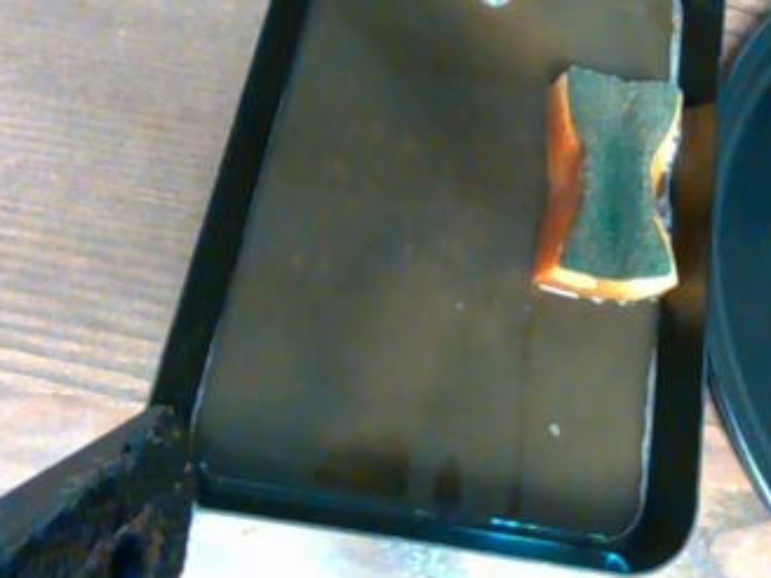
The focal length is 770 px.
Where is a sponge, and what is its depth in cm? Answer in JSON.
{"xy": [612, 116], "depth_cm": 31.9}
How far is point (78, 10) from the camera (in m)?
0.33
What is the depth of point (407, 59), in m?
0.34
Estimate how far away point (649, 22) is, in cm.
36.5
